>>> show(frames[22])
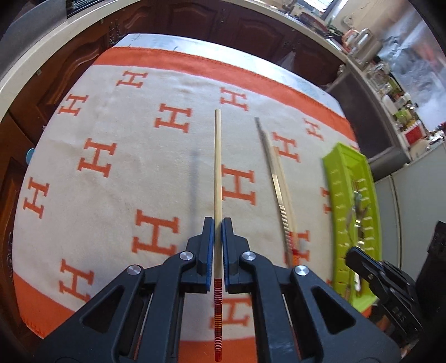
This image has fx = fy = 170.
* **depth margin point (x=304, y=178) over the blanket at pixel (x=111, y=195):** 8cm.
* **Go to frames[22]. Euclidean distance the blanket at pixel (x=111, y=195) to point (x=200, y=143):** 12cm.
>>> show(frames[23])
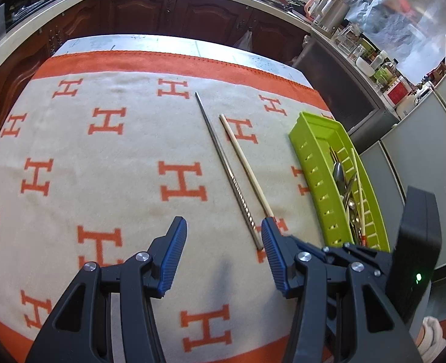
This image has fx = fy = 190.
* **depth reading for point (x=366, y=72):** 56cm.
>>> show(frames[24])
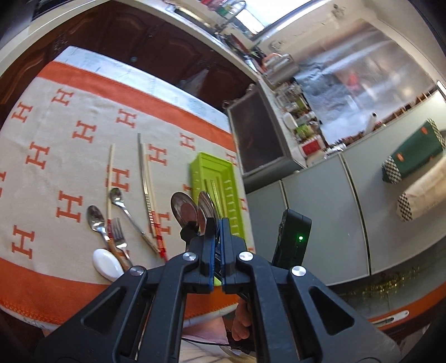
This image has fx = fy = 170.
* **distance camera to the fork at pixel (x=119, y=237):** 24cm.
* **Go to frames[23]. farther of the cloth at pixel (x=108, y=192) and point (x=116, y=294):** The cloth at pixel (x=108, y=192).
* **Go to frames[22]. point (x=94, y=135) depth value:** 17cm.
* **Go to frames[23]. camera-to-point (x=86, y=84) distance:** 20cm.
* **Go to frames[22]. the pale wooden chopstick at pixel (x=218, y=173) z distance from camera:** 14cm.
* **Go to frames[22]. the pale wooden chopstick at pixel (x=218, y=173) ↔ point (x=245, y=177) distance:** 8cm.
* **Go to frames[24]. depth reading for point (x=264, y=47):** 124cm.
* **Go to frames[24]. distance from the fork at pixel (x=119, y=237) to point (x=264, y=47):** 176cm.
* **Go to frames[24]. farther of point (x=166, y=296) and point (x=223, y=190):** Point (x=223, y=190).
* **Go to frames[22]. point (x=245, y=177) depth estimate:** 21cm.
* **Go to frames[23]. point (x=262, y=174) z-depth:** 23cm.
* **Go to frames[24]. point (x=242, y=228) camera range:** 40cm.
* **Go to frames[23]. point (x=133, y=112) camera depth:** 20cm.
